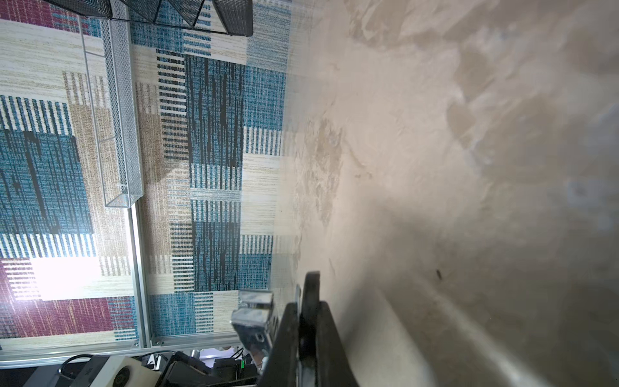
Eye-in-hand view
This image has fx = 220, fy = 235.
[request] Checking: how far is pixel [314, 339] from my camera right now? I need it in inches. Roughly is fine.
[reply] 3
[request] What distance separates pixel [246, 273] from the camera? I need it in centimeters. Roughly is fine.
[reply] 76
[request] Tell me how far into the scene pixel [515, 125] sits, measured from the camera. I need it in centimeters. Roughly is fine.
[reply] 5
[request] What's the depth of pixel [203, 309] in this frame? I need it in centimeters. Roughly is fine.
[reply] 77
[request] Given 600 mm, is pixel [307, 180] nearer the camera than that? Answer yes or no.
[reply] Yes
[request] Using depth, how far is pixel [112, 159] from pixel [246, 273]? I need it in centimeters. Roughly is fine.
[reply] 50
